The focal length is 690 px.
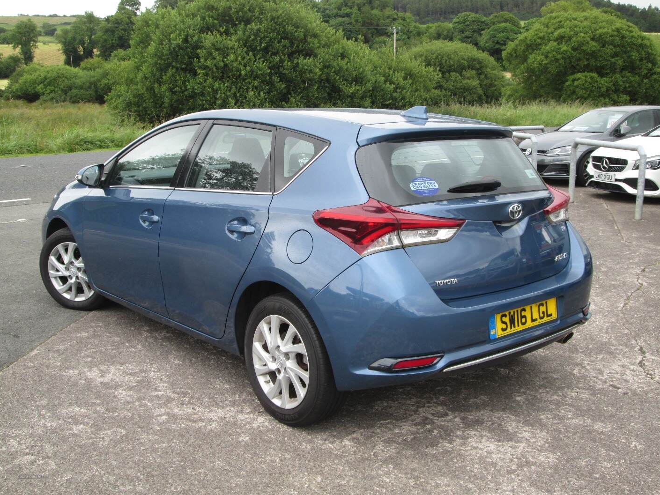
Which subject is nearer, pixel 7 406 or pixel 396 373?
pixel 396 373

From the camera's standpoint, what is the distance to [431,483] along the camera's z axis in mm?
3053

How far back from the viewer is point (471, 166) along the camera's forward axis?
3.59m

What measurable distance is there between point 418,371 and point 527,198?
1.11m

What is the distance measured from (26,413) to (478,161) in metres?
2.80

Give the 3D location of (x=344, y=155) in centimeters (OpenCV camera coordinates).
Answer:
(8, -46, 344)

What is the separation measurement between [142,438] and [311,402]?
88cm

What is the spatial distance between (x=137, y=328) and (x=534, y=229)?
3061mm

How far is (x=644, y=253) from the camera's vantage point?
24.9 ft

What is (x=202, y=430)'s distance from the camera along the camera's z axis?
11.7ft

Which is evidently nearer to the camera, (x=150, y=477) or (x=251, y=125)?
(x=150, y=477)

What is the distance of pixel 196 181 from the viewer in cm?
423

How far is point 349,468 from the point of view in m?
3.19

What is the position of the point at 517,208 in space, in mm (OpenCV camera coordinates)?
(954, -198, 3498)

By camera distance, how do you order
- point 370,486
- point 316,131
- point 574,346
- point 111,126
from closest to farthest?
point 370,486 → point 316,131 → point 574,346 → point 111,126

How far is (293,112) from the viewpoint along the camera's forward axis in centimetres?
407

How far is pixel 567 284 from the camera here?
372 centimetres

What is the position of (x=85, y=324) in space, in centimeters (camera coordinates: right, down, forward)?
(-186, 59, 523)

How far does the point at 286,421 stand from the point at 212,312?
2.68ft

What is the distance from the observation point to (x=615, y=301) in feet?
19.1

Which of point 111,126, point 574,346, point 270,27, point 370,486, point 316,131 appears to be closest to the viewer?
point 370,486

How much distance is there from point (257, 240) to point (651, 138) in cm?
962

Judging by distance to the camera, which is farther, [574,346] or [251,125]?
[574,346]
